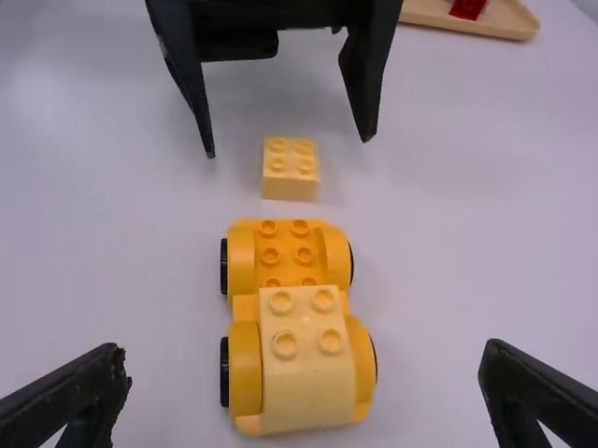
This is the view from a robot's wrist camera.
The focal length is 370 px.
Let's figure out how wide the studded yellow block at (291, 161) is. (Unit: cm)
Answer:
3.3 cm.
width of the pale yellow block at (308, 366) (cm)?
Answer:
3.2 cm.
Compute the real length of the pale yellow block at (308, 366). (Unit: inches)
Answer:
2.0 in.
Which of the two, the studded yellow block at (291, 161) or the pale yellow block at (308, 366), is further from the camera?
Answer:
The studded yellow block.
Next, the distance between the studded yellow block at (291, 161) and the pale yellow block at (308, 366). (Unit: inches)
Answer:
4.9 in.
